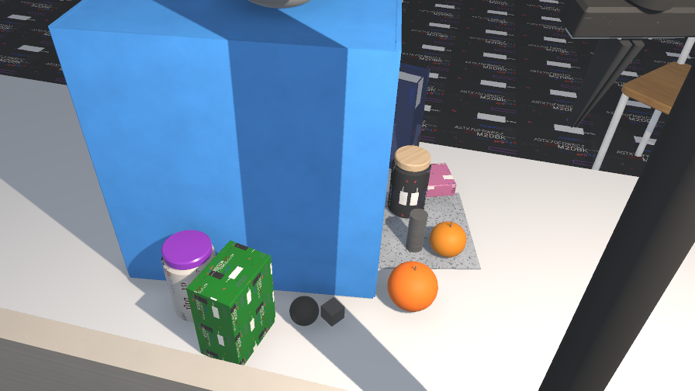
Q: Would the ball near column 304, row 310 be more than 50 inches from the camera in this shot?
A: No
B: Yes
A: A
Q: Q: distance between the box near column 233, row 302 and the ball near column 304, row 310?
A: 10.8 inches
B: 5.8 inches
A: B
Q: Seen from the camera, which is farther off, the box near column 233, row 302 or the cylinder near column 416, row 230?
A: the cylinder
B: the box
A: A
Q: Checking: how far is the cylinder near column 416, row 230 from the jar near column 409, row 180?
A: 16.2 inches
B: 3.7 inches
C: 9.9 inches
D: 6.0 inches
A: B
